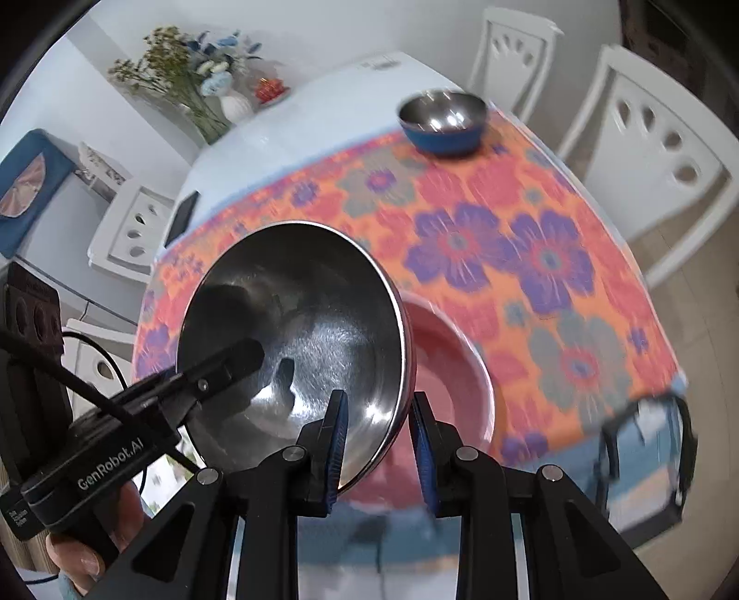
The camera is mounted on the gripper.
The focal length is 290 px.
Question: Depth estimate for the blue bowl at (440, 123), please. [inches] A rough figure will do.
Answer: Roughly 12 in.

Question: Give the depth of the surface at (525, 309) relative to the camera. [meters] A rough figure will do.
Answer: Roughly 0.22 m from the viewpoint.

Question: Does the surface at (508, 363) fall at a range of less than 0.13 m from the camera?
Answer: no

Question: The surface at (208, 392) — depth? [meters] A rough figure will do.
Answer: Roughly 0.11 m from the viewpoint.

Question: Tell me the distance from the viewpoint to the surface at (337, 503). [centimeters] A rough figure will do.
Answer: I'd say 22 cm.

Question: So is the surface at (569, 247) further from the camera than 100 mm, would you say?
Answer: yes

